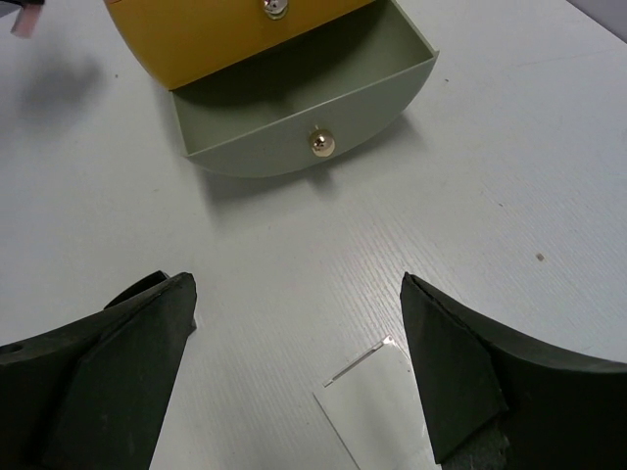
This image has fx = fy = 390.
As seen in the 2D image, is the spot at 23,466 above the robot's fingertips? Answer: no
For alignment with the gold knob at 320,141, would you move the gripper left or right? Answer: right
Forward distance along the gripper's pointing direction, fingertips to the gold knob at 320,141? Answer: ~189 millimetres
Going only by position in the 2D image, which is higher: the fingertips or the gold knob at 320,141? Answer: the gold knob at 320,141
